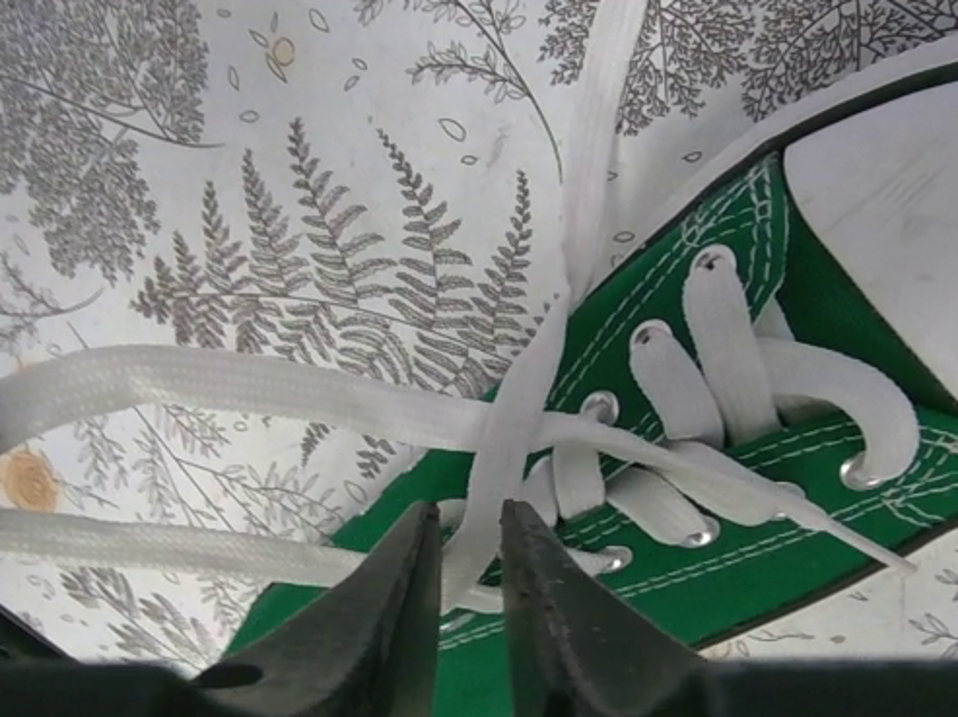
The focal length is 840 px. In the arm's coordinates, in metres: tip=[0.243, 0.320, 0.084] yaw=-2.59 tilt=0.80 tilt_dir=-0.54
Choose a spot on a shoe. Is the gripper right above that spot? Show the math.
Shoe: at (955, 222)
Going straight down, the gripper lands at: (470, 520)
Offset right in the picture ≈ 0.074 m
Offset up in the picture ≈ 0.051 m
Picture right, in the arm's axes = (cos(yaw), sin(yaw)) = (cos(-2.59), sin(-2.59)) = (-0.852, -0.524)
Picture up, in the arm's axes = (-sin(yaw), cos(yaw)) = (0.524, -0.852)
Move = offset right × picture right + offset up × picture up = 0.074 × (-0.852, -0.524) + 0.051 × (0.524, -0.852) = (-0.036, -0.082) m
Goal = tip + move = (0.243, 0.320) + (-0.036, -0.082) = (0.207, 0.238) m
Distance to move = √((-0.036)² + (-0.082)²) = 0.090 m
Lined up (within 0.02 m)? 0.090 ≥ 0.02, so no
